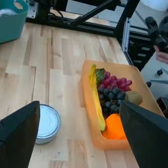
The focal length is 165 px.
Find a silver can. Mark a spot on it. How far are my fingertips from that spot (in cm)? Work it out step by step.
Where the fingertips would meet: at (81, 106), depth ≈ 11.0 cm
Silver can: at (45, 124), depth ≈ 35.8 cm
Ahead = object depth − fingertip depth = 35.8 − 11.0 = 24.8 cm
Right of the fingertips ≈ -5.6 cm
Down from the fingertips ≈ 8.3 cm
Distance = √(ahead² + right² + down²) = √(24.8² + (-5.6)² + 8.3²) = 26.7 cm
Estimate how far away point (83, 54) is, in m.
0.64
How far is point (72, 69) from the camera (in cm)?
56.4
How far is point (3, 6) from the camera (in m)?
0.62
